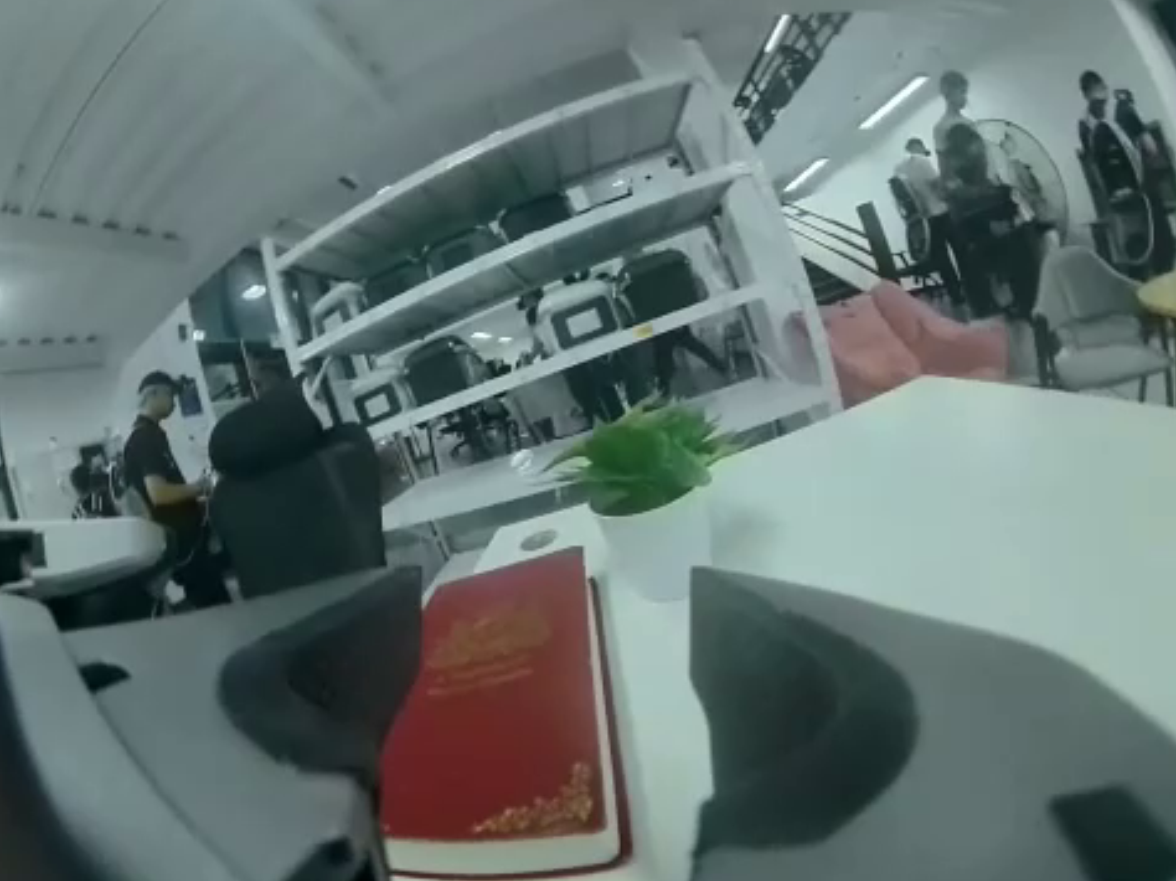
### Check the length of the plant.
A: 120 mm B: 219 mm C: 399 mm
A

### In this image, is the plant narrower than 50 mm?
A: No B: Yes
A

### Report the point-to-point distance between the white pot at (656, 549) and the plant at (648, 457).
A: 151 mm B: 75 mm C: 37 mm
B

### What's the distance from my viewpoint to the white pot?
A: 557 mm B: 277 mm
B

